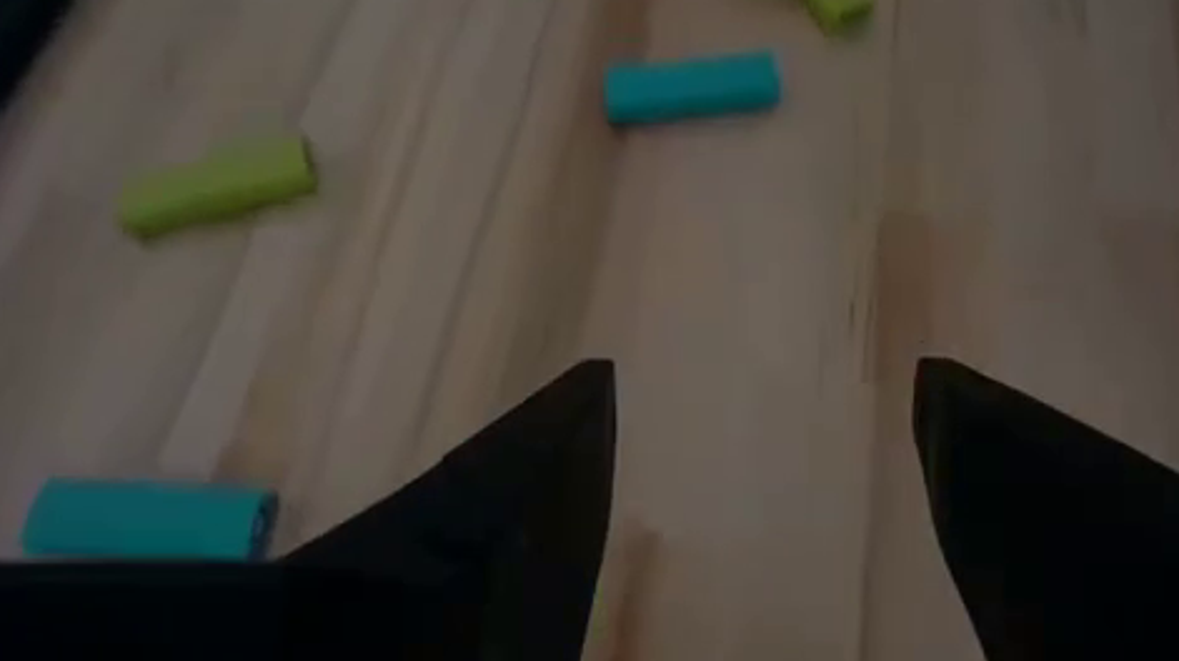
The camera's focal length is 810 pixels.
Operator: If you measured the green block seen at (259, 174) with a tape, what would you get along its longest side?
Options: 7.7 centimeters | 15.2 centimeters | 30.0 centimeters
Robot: 7.7 centimeters
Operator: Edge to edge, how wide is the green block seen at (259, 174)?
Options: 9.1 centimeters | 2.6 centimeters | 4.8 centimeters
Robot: 2.6 centimeters
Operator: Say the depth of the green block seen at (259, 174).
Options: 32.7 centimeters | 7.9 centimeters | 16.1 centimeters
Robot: 32.7 centimeters
